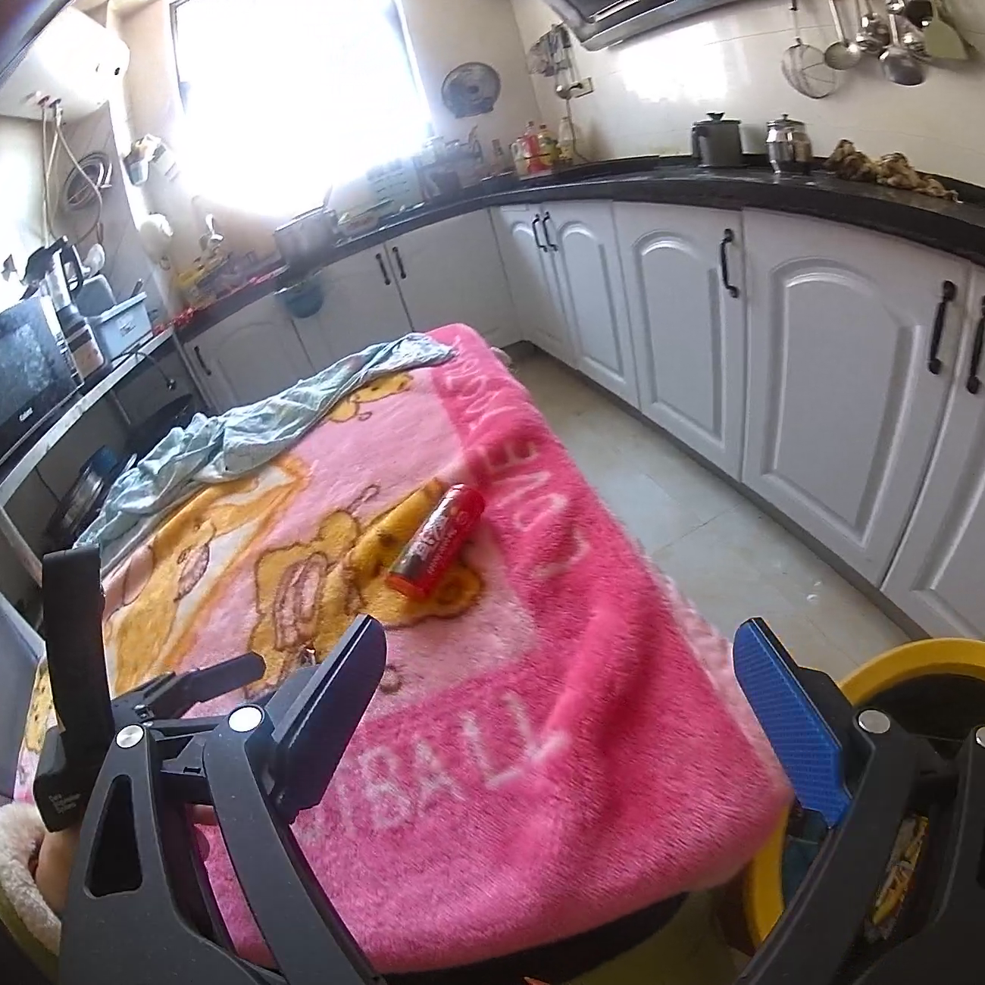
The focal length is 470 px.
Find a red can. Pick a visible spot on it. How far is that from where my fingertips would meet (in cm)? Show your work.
Where the fingertips would meet: at (563, 626), depth ≈ 12.9 cm
Red can: at (418, 569), depth ≈ 29.4 cm
Forward = object depth - fingertip depth = 29.4 - 12.9 = 16.5 cm
Right of the fingertips ≈ -9.4 cm
Down from the fingertips ≈ 1.0 cm
Straight-line distance = √(forward² + right² + down²) = √(16.5² + (-9.4)² + 1.0²) = 19.0 cm
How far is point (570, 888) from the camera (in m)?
0.153
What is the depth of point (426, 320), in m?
1.632
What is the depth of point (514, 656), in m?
0.259
